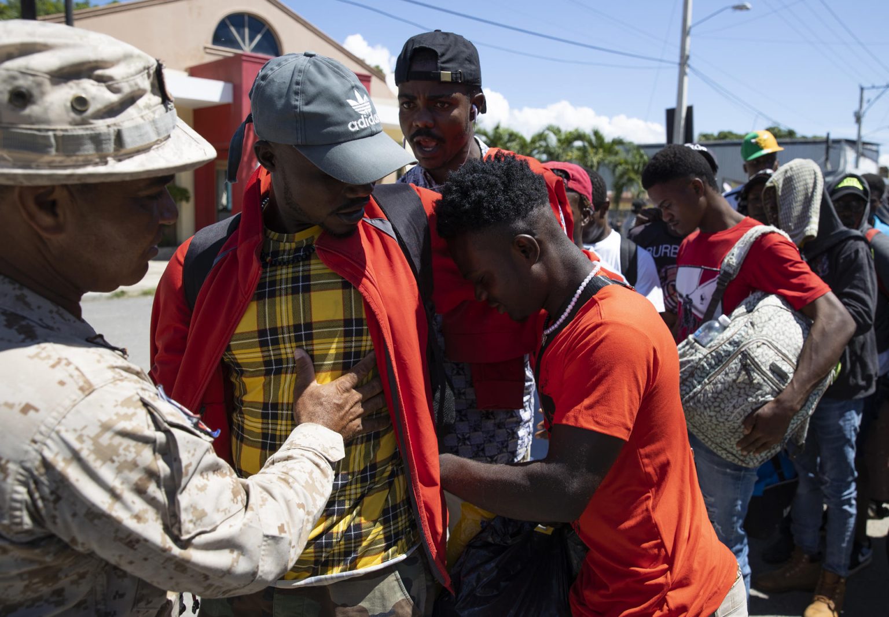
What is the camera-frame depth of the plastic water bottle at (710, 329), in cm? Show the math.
Edges: (697, 343), (727, 316)
Actual size across the view ≈ 17.4 cm
Apparent size = √((727 − 697)² + (343 − 316)²) = 40 px
Focal length ≈ 690 px
Distance = focal length × actual size / apparent size = 690 × 17.4 / 40 = 300.1 cm
